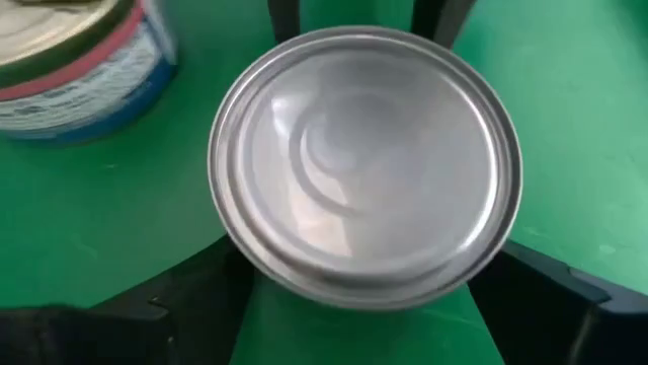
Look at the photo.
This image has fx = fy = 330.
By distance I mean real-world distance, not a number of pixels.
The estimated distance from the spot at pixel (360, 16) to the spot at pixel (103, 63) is 110 mm.
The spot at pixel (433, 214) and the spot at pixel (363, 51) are 50 mm apart.
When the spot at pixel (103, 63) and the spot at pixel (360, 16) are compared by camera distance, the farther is the spot at pixel (360, 16).
